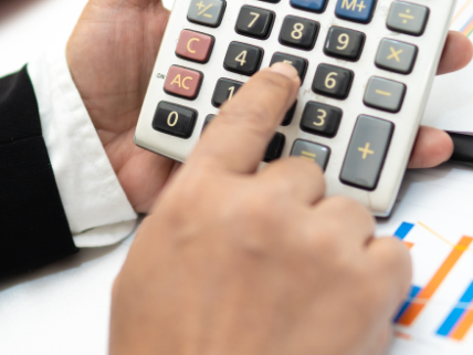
the white shirt cuff distance from lens - 35.8 centimeters
